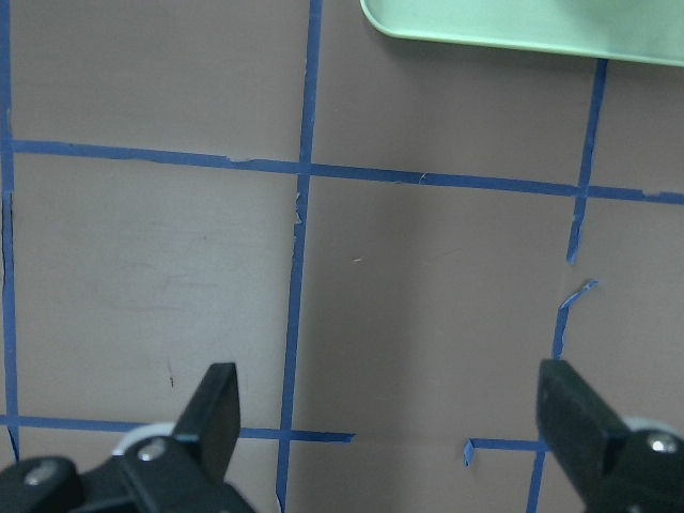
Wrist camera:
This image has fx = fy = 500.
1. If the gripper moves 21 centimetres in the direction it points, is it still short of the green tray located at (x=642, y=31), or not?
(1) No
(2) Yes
(2) Yes
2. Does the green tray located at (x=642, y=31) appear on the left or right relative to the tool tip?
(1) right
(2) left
(1) right
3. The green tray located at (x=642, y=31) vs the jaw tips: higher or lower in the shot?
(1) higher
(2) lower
(1) higher
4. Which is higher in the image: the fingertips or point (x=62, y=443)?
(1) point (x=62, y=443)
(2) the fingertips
(2) the fingertips
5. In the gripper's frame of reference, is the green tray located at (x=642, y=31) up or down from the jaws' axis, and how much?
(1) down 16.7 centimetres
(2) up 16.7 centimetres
(2) up 16.7 centimetres
